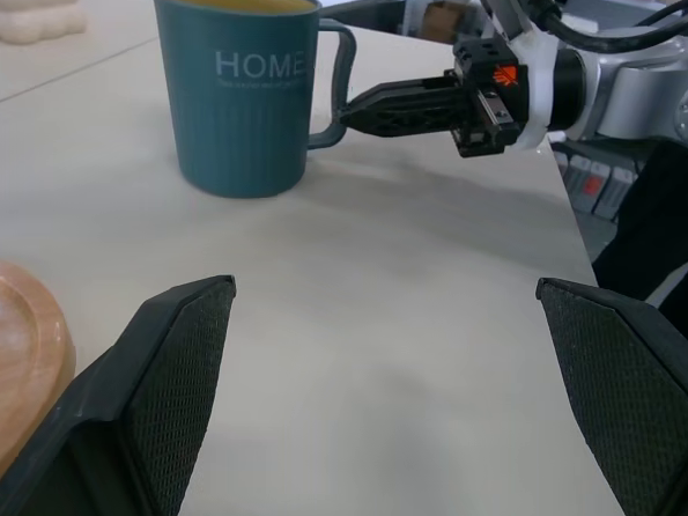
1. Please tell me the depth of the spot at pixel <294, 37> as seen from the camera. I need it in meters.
About 0.203 meters.
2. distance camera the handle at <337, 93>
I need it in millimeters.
About 262 millimeters.
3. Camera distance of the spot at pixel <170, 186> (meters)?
About 0.259 meters.
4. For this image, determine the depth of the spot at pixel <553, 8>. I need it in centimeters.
About 20.9 centimeters.
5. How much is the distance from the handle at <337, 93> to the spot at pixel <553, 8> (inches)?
About 4.6 inches.
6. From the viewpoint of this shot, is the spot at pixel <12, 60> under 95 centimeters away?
Yes.
